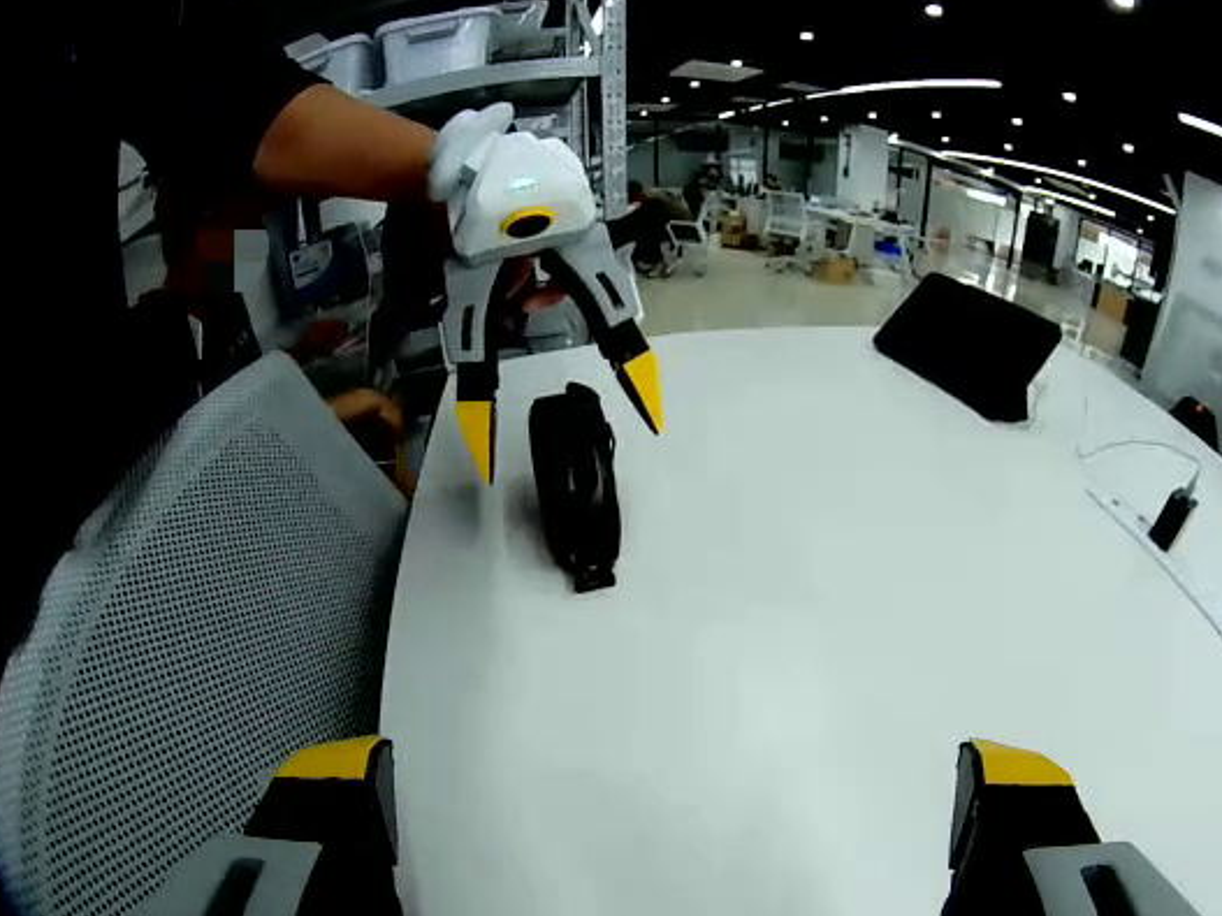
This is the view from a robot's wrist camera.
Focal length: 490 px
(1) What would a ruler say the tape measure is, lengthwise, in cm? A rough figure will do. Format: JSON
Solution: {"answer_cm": 12}
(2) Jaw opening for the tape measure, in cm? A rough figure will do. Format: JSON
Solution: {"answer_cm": 5}
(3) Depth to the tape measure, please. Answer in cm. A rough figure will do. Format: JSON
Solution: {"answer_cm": 27}
